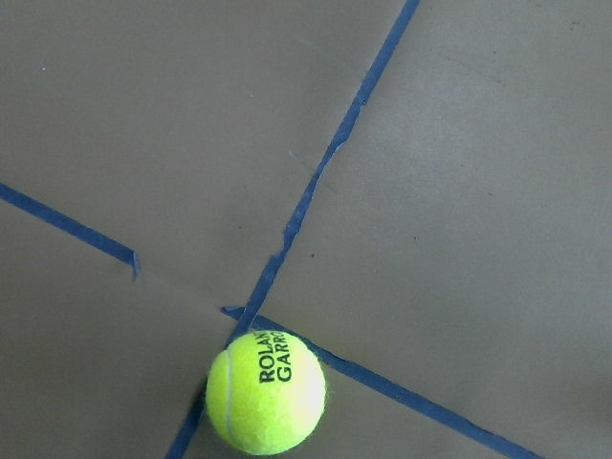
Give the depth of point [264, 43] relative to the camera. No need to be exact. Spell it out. Three hundred forty-five millimetres
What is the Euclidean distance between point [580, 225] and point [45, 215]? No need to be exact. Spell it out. Three hundred eighty-seven millimetres
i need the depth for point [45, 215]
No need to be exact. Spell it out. Three hundred fourteen millimetres
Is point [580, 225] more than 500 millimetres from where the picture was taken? No
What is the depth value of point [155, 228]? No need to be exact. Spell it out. Three hundred fourteen millimetres
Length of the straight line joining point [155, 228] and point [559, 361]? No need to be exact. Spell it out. Two hundred ninety-seven millimetres
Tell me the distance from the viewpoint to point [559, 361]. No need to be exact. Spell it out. Three hundred four millimetres
